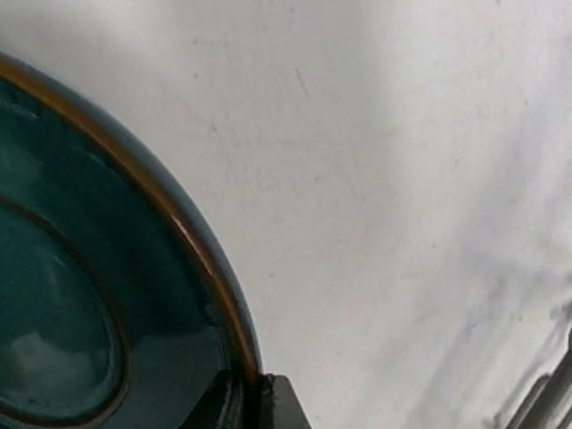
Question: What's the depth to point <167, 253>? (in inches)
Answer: Estimated at 5.9 in.

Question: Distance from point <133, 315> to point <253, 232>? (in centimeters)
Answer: Best guess: 6.8 cm.

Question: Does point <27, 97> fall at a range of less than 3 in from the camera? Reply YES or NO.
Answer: NO

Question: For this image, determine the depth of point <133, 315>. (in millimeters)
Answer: Looks like 161 mm.

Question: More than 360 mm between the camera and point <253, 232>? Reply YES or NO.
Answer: NO

